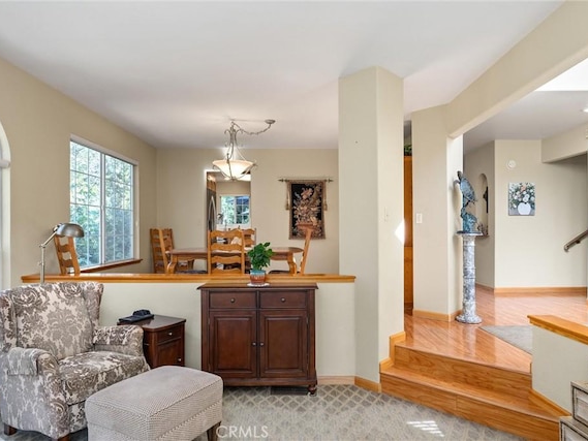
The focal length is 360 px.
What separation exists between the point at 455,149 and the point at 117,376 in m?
3.91

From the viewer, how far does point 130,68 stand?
3.21m

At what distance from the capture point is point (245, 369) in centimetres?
297

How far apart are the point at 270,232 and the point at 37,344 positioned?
14.3 feet

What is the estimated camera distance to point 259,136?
5.75 metres

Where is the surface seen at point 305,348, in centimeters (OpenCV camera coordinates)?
(9, 104, 295)

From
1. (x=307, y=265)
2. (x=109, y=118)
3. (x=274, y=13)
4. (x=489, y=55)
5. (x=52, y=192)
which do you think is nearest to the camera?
(x=274, y=13)

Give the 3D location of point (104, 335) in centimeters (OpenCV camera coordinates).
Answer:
(-141, 86, 276)

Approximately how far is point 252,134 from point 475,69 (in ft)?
10.9

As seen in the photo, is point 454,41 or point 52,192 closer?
point 454,41

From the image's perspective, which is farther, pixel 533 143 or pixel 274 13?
pixel 533 143

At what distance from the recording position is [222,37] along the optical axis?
105 inches

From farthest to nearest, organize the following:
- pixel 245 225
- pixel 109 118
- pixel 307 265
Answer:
pixel 245 225 > pixel 307 265 > pixel 109 118

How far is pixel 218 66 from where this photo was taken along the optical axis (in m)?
3.15

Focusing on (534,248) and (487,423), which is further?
(534,248)

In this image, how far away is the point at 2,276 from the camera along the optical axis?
3059 mm

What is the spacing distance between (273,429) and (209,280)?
1.38 m

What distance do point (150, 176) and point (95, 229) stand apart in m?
1.87

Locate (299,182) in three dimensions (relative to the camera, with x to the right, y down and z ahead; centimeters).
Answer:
(10, -70, 664)

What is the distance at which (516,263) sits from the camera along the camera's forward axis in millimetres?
5518

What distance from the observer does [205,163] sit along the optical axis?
6654mm

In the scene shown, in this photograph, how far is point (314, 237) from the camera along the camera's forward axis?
6644mm

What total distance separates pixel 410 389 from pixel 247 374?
131 centimetres
